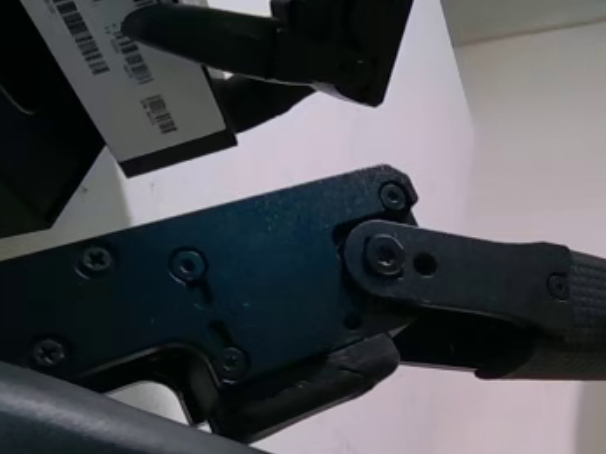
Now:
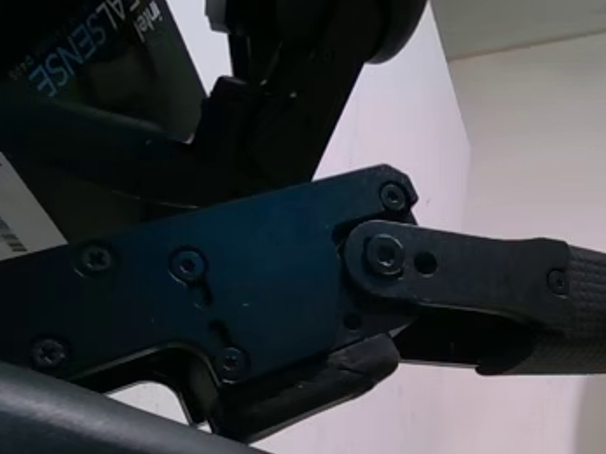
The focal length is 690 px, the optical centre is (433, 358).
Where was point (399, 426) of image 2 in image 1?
[399, 416]
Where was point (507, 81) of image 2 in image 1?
[513, 68]
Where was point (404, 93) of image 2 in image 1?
[408, 80]
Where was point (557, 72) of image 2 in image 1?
[564, 59]
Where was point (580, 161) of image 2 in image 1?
[586, 150]
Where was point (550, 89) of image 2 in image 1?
[557, 77]
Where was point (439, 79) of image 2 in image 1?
[444, 66]
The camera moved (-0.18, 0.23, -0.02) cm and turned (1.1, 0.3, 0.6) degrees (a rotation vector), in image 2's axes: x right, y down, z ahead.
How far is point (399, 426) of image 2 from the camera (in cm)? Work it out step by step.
Same point in image 1: (399, 416)
Lens distortion: small
With the camera's turn undone = (399, 416) rotated by (-1.1, -0.3, -0.6) degrees = (396, 430)
Shift in y = 430 − 426 = 4 px, too small to triangulate
Depth ≈ 62.2 cm
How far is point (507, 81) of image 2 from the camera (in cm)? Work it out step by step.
Same point in image 1: (513, 68)
Lens distortion: small
With the camera's turn undone = (513, 68) rotated by (-1.1, -0.3, -0.6) degrees = (506, 83)
Shift in y = 83 − 81 = 2 px, too small to triangulate
Depth ≈ 153.8 cm
